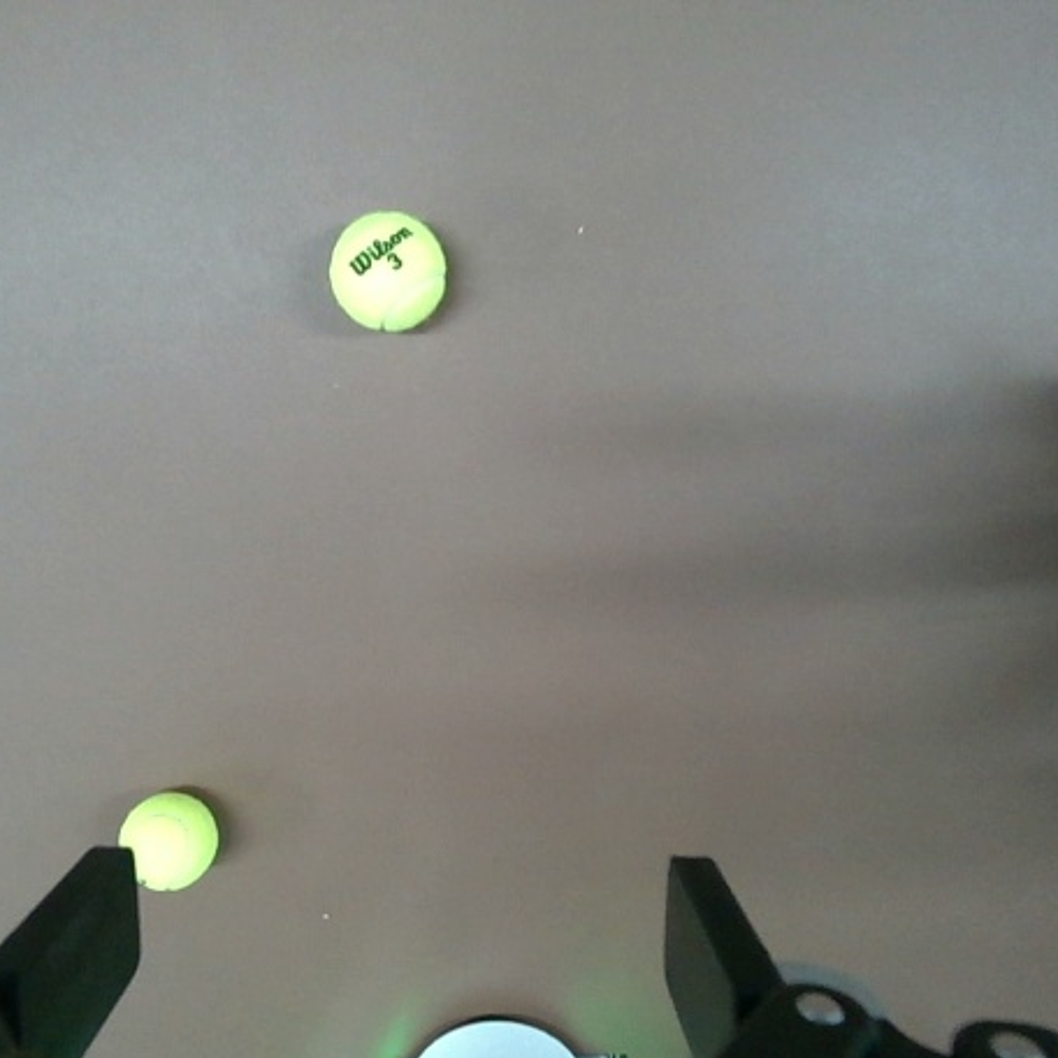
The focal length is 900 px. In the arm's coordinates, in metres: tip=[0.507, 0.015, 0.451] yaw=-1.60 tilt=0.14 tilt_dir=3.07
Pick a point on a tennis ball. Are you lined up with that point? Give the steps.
Tennis ball: at (388, 267)
Spot straight below the gripper: (447, 506)
Error right in the picture ~ -0.028 m
Error up in the picture ~ 0.149 m
Picture right, in the arm's axes = (cos(yaw), sin(yaw)) = (cos(-1.60), sin(-1.60)) = (-0.029, -1.000)
Picture up, in the arm's axes = (-sin(yaw), cos(yaw)) = (1.000, -0.029)
Move = error right * picture right + error up * picture up = -0.028 * (-0.029, -1.000) + 0.149 * (1.000, -0.029) = (0.150, 0.024) m
Goal = tip + move = (0.507, 0.015) + (0.150, 0.024) = (0.657, 0.039) m
Length of the move = sqrt(0.150**2 + 0.024**2) = 0.152 m
Lined up (within 0.02 m)? 0.152 >= 0.02, so no
